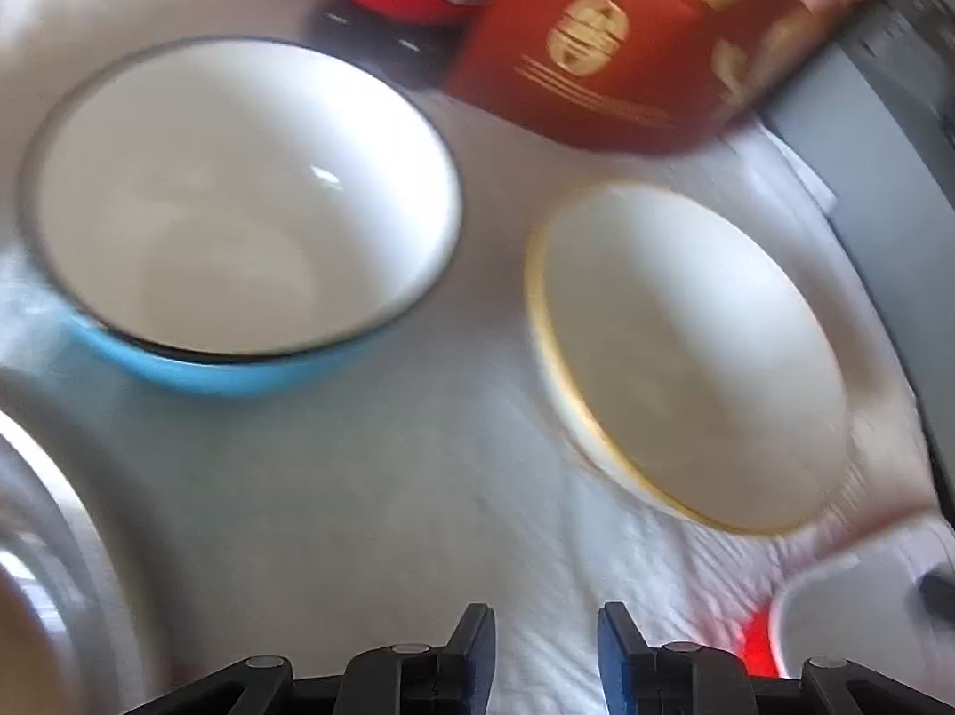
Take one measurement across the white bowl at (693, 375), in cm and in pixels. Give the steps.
True size ≈ 14.9 cm
Edge pixels: (583, 192), (786, 531)
Apparent size = √((786 - 583)² + (531 - 192)²) = 395 px
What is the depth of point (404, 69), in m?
0.31
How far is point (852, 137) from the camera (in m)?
0.39
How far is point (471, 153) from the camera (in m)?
0.32
